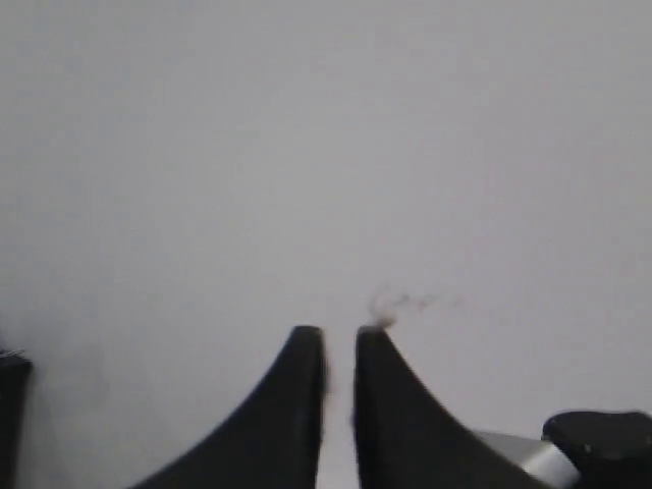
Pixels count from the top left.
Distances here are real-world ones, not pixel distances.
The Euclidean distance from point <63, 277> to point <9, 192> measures 221 mm.
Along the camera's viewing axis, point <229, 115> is 809 mm out.
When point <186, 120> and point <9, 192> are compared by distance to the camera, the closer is point <186, 120>.
